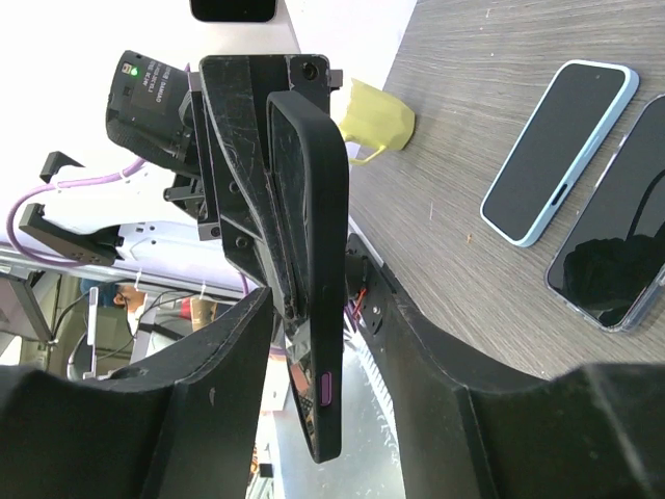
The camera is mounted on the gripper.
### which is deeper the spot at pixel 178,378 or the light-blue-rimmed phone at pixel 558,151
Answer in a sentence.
The light-blue-rimmed phone at pixel 558,151, it's more distant.

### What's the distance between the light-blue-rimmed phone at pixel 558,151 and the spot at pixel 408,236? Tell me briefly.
Roughly 23.1 cm.

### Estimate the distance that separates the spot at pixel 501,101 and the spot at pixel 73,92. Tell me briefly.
Roughly 67.9 cm.

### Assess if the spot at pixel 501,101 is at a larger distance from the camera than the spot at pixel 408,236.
No

